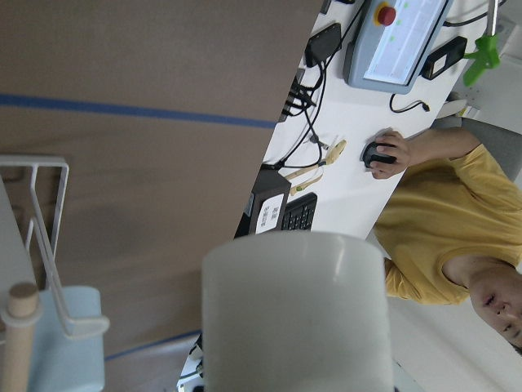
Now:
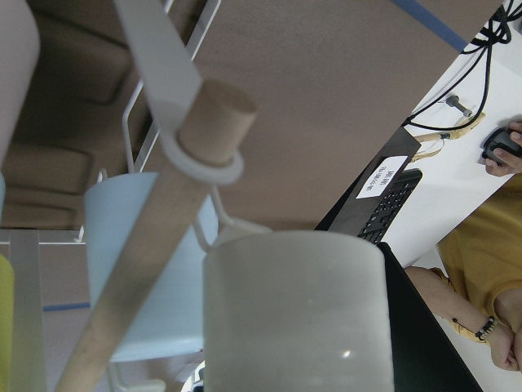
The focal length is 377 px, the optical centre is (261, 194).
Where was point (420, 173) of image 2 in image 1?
[314, 195]
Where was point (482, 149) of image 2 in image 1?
[363, 162]
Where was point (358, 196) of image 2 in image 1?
[256, 232]
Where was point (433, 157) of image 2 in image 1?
[319, 181]
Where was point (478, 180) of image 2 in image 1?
[371, 184]
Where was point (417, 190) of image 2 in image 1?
[319, 208]
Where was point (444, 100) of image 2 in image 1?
[307, 140]
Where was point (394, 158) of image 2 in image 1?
[272, 198]
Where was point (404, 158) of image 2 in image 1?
[282, 195]
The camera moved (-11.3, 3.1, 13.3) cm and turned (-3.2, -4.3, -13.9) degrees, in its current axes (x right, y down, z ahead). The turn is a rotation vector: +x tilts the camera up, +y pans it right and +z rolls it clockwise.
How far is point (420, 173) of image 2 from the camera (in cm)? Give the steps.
Match in image 1: (314, 195)
Lens distortion: small
Without the rotation = (314, 195) rotated by (3.2, 4.3, 13.9) degrees = (344, 190)
Disparity in x = 344 - 420 = -76 px
Pixels from centre = 344 - 261 = 83 px
Depth = (focal length · move right - pixels from centre · move ahead) / disparity = (377 · (-11.3) - 83 · 13.3) / (-76) = (-4260.1 - 1103.9) / (-76) = -5364 / (-76) = 70.6 cm
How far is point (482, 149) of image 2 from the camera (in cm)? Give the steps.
Match in image 1: (363, 162)
Lens distortion: small
Without the rotation = (363, 162) rotated by (3.2, 4.3, 13.9) degrees = (402, 170)
Disparity in x = 402 - 482 = -80 px
Pixels from centre = 402 - 261 = 141 px
Depth = (focal length · move right - pixels from centre · move ahead) / disparity = (377 · (-11.3) - 141 · 13.3) / (-80) = (-4260.1 - 1875.3) / (-80) = -6135.4 / (-80) = 76.7 cm
